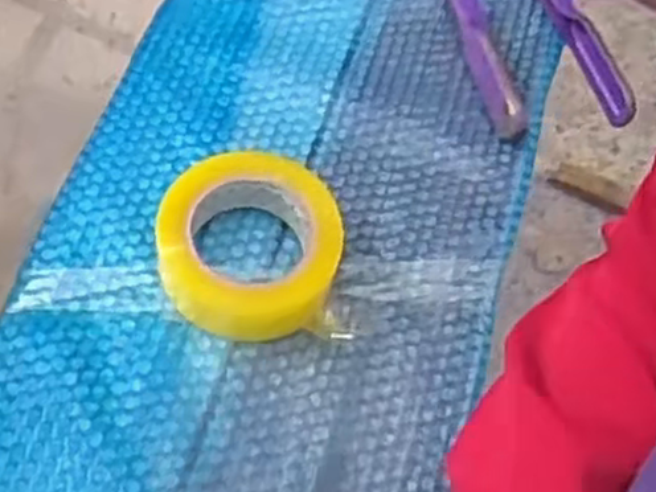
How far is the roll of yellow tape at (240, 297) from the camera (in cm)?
66.3
